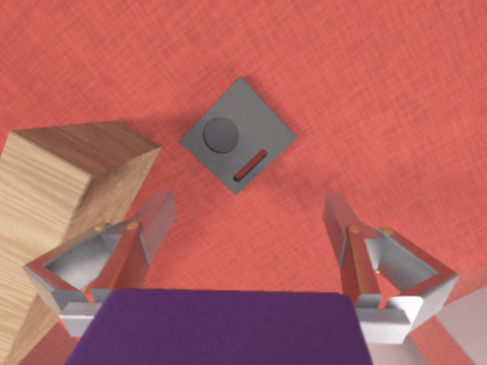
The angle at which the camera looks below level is 73 degrees.
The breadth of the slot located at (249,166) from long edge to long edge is 0.3 inches.
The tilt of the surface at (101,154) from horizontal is 90 degrees.
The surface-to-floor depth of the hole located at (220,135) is 0.3 inches.
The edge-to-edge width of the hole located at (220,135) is 1.1 inches.
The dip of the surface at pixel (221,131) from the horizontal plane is 0 degrees.
